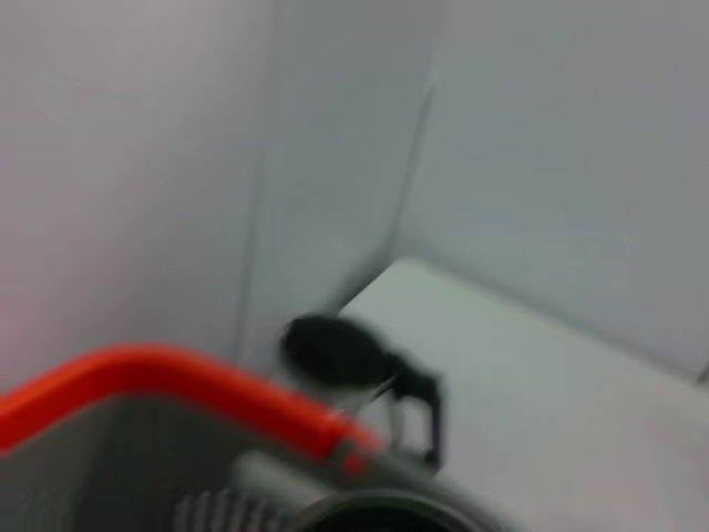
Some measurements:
Q1. Farther one, the spot at (606, 82) or the spot at (366, 28)? Tell me briefly.
A1. The spot at (606, 82) is deeper.

Q2. Find the real distance, not the image one, between the spot at (606, 82) and the spot at (476, 389). Answer in cm. Tell me briefly.
A2. My estimate is 34.0cm.

Q3. what depth is the spot at (694, 495) at
Answer in cm. Tell me briefly.
A3. That's 59.8cm.

Q4. Distance between the spot at (386, 84) and the spot at (555, 399) please
Answer in cm. Tell me briefly.
A4. About 34.8cm apart.

